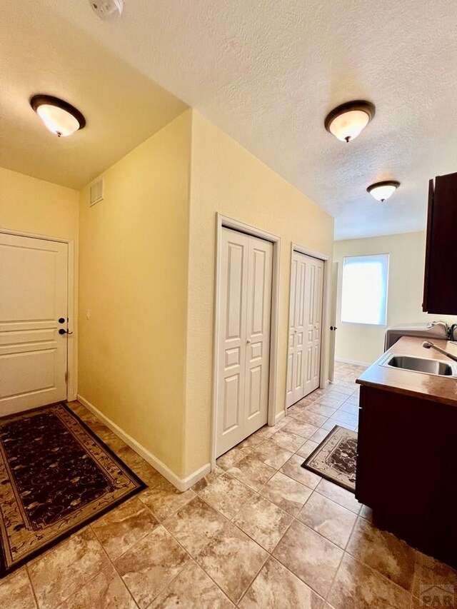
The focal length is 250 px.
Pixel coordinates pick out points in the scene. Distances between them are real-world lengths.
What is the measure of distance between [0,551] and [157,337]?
1.46m

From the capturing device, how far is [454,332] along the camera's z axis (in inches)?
140

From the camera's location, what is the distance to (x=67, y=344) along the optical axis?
3.29 metres

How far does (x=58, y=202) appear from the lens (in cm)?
310

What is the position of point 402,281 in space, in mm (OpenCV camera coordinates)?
(3451, -453, 4887)

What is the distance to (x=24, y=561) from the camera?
1.32 metres

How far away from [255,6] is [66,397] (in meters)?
4.09

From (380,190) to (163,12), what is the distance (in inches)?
102

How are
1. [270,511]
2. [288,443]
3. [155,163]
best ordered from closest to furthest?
[270,511]
[155,163]
[288,443]

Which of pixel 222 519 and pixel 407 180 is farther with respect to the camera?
pixel 407 180

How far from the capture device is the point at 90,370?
304 cm

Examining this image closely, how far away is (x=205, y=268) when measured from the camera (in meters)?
1.88

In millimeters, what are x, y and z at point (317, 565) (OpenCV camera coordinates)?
(484, 1423, 1341)

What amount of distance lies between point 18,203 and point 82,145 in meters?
1.26

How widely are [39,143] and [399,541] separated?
406 centimetres

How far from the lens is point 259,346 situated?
102 inches

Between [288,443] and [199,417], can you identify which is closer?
[199,417]

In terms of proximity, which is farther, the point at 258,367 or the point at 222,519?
the point at 258,367

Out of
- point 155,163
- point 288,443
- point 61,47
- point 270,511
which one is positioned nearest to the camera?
point 61,47

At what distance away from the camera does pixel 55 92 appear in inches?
65.2

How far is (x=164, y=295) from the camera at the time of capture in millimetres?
1945

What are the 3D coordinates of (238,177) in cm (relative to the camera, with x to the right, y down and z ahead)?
(8, -110, 214)

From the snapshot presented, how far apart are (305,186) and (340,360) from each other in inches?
165
